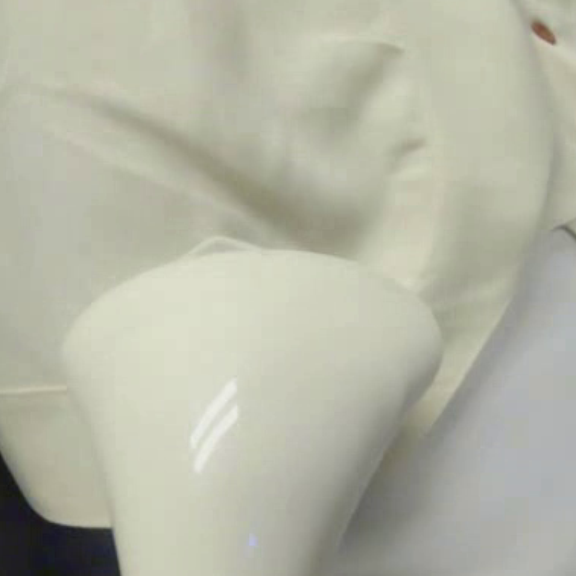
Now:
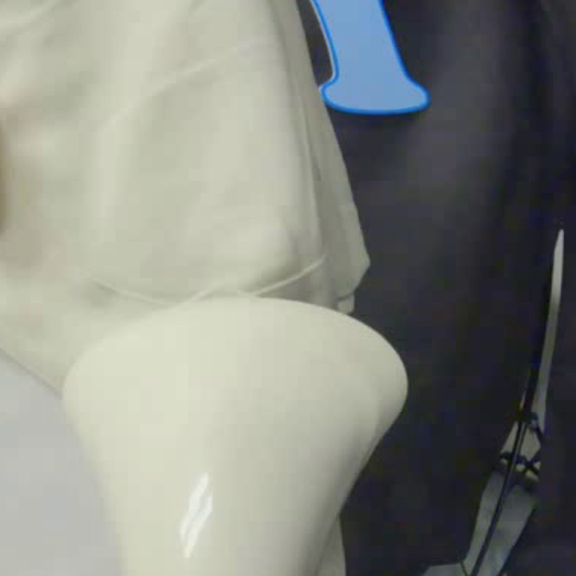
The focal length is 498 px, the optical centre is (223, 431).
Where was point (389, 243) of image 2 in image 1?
out of view
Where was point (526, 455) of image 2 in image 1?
out of view
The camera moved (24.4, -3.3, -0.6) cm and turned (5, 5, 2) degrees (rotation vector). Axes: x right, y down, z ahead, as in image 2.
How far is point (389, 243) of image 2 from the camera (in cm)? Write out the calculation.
In image 1: out of view, so can't triangulate
Depth by eye ≈ 53.7 cm
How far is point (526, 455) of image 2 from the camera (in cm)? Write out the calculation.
In image 1: out of view, so can't triangulate
Depth by eye ≈ 88.5 cm
